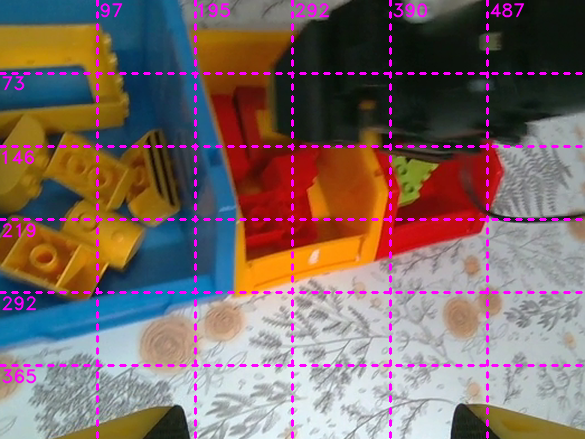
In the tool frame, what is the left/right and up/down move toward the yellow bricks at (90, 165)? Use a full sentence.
Depth aside, aligning with the yellow bricks at (90, 165) needs a move of 6.1 inches to the left and 0.2 inches up.
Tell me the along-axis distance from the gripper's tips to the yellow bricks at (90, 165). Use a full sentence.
In the gripper's forward direction, the gap from the tips to the yellow bricks at (90, 165) measures 9.0 inches.
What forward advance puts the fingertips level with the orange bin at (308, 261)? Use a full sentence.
Along where the gripper points, the separation between its tips and the orange bin at (308, 261) is 8.8 inches.
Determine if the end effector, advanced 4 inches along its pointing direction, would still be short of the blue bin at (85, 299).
yes
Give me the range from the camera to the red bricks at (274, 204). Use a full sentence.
The estimated depth of the red bricks at (274, 204) from the camera is 12.6 inches.
